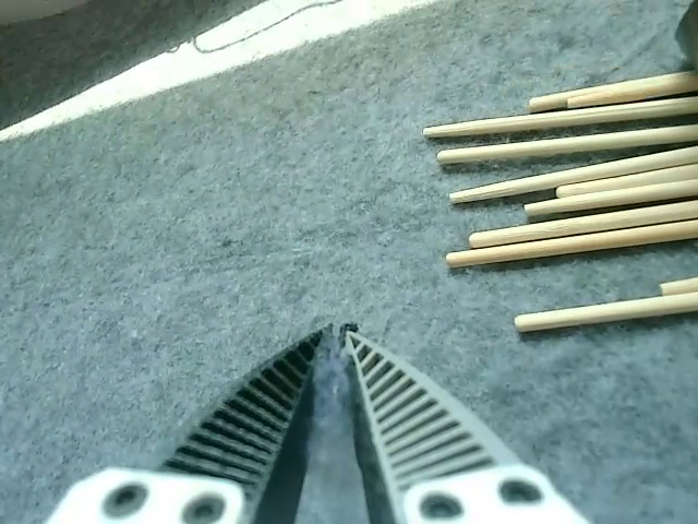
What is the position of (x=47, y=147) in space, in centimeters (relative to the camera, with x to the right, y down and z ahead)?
(-21.6, -8.2, 35.5)

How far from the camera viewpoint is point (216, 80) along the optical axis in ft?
1.007

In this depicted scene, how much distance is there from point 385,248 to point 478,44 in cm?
11.1

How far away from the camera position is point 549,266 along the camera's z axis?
0.569 ft

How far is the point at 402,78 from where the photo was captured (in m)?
0.242

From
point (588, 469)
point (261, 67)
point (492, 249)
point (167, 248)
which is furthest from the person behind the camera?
point (261, 67)

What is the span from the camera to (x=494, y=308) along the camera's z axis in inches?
6.88

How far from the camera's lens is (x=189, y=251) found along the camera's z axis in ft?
0.819

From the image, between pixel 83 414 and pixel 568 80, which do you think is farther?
pixel 83 414

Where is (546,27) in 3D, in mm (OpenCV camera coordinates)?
(88, -104, 220)

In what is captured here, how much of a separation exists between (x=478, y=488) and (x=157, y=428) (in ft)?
0.572

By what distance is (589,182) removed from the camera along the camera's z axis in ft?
0.579

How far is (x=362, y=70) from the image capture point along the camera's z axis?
25.6 centimetres

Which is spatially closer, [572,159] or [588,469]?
[588,469]

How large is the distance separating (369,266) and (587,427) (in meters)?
0.096

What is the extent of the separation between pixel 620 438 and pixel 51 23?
0.540 m

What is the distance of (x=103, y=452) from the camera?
0.216m

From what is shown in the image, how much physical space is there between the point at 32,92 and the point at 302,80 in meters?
0.272

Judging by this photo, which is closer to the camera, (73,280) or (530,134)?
(530,134)

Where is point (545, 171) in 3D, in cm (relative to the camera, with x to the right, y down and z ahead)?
(7.6, -3.4, 19.0)

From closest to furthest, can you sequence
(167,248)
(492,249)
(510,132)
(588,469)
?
(588,469) → (492,249) → (510,132) → (167,248)

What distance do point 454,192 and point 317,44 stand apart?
5.44 inches

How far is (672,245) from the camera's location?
0.526 feet
